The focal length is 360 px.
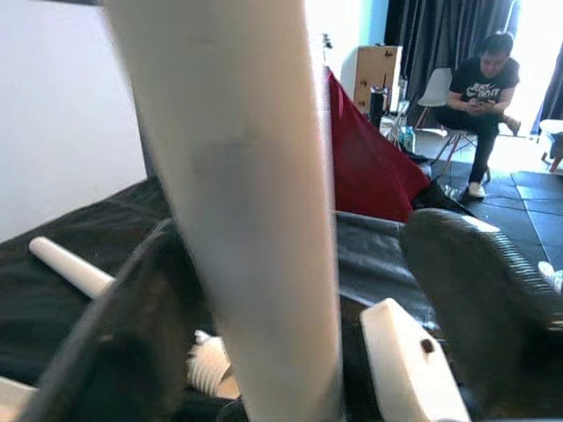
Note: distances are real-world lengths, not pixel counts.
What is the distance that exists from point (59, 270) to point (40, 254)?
0.068 metres

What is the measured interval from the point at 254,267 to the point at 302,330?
20 millimetres

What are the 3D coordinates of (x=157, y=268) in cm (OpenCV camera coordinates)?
(-2.3, 1.1, 6.5)

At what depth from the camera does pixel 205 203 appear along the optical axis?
64 millimetres

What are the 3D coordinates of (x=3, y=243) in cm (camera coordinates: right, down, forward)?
(-49.4, 5.8, 62.3)

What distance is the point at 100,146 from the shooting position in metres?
0.840

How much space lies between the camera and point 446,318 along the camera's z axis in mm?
80

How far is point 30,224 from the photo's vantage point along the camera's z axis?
722 mm

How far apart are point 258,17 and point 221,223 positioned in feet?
0.113

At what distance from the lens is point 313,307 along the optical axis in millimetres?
75

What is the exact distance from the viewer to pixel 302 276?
7.0cm

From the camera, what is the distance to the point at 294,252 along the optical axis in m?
0.067

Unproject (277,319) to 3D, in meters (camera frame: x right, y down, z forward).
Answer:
(-0.001, 0.023, 0.074)

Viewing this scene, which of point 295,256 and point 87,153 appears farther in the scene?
point 87,153

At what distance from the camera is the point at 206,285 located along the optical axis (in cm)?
7.5

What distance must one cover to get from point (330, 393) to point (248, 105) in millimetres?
72

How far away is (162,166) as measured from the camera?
0.213 ft

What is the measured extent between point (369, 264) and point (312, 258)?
0.486m

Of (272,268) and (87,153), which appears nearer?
(272,268)

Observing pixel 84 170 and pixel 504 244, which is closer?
pixel 504 244

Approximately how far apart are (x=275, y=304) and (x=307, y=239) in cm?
1.6
